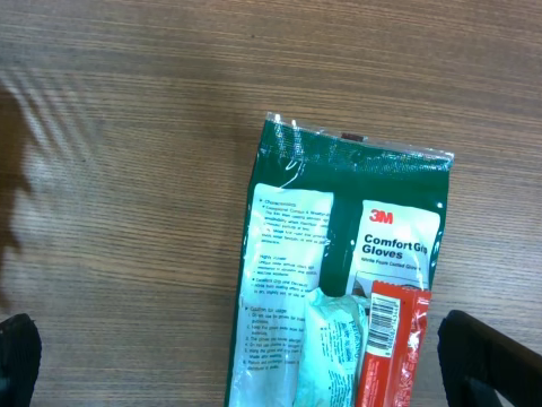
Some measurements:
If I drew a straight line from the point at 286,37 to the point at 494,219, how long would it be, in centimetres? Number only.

20.0

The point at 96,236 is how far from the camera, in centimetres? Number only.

22.7

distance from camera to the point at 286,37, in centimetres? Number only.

25.7

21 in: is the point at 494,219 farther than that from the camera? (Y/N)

N.

